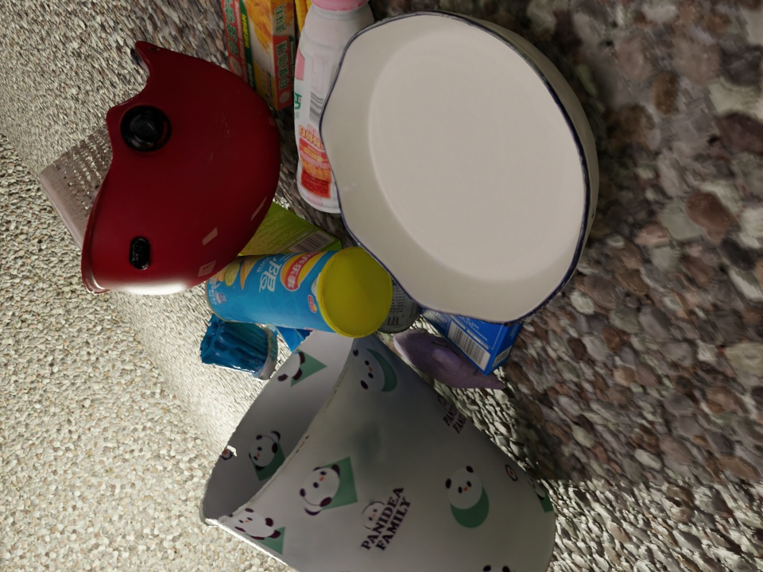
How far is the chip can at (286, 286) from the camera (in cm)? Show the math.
Edges: (206, 292), (392, 292)
True size parallel to the image plane ≈ 16.7 cm
Size in the image = 392 − 206 = 186 px
Focal length ≈ 730 px
Distance from the camera = focal length × true size / size in the image = 730 × 16.7 / 186 = 65.5 cm
